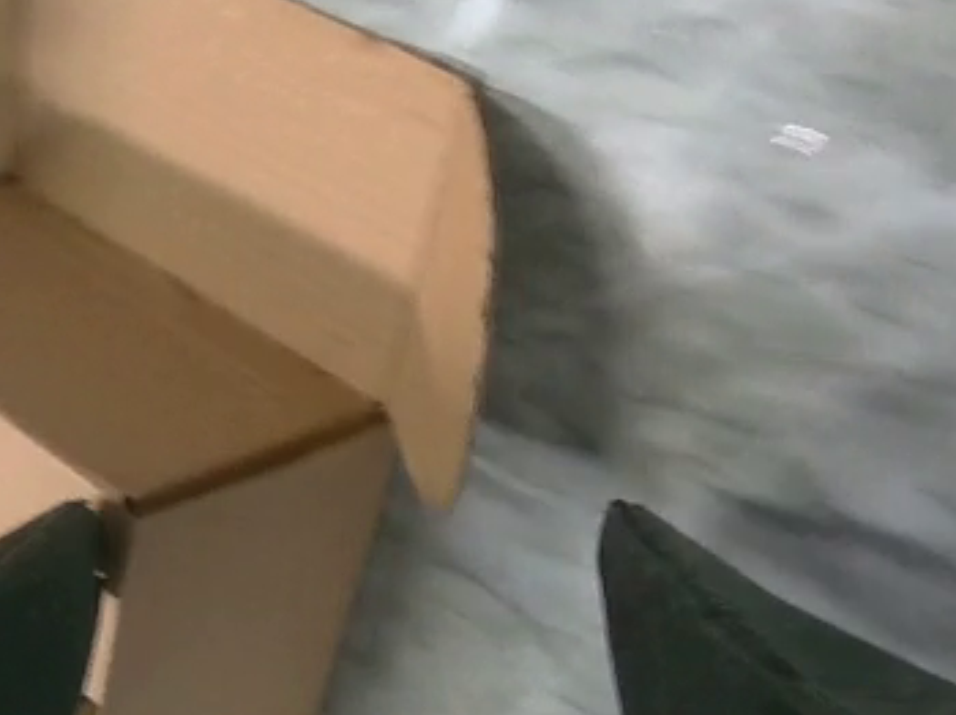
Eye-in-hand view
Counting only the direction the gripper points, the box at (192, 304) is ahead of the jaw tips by 0.062 m.
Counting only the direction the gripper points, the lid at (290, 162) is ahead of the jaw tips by 0.070 m.
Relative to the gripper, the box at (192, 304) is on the left.
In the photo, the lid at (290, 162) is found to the left of the gripper.
